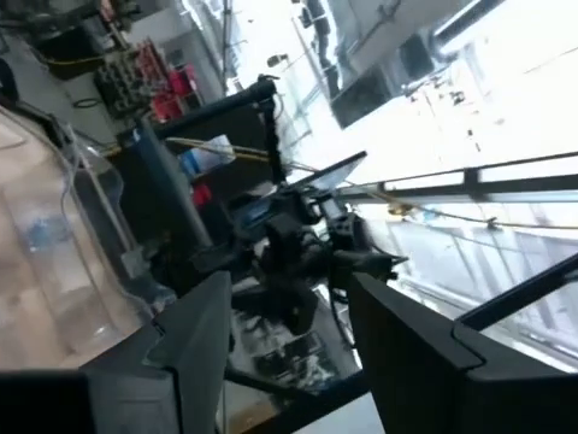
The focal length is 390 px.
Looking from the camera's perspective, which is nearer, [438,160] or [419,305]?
[419,305]

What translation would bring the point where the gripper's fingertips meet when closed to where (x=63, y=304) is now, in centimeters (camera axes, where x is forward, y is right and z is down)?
(26.0, -22.7, 6.8)

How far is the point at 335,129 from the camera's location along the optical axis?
3235 millimetres

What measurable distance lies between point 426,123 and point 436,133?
0.08 meters

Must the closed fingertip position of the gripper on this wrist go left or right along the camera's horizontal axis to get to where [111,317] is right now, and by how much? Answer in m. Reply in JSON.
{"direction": "left", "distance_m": 0.214}

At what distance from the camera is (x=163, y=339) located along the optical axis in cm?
6.5

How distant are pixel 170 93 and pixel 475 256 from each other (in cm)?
278.1

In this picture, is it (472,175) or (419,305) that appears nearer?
(419,305)

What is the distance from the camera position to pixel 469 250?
9.140 ft

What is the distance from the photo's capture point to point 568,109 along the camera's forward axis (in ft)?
5.99

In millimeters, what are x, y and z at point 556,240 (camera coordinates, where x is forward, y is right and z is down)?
(2215, 1434, 128)

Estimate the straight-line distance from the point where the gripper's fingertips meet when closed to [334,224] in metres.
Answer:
0.40

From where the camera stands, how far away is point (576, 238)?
2119 mm

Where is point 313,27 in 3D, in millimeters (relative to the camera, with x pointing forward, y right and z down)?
(2898, 174, -1395)

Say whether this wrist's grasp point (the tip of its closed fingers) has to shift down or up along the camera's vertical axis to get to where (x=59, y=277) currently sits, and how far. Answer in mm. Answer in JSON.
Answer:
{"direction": "down", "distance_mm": 43}

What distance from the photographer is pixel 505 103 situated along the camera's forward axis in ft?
6.76

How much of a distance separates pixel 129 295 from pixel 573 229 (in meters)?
2.31

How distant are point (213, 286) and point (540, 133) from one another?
2.28m

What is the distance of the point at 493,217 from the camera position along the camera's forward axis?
2.52 metres

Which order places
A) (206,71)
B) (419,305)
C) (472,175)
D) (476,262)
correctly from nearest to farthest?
(419,305)
(472,175)
(476,262)
(206,71)

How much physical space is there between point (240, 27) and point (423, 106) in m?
1.95

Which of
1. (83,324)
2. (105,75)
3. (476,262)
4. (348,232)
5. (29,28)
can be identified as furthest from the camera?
(105,75)

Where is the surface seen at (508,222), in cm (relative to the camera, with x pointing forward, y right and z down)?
(243.8, 130.3, 3.4)

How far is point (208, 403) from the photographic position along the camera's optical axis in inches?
2.93

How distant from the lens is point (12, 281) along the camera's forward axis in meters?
0.31

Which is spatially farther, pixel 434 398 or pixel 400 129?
pixel 400 129

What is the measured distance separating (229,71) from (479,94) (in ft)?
7.59
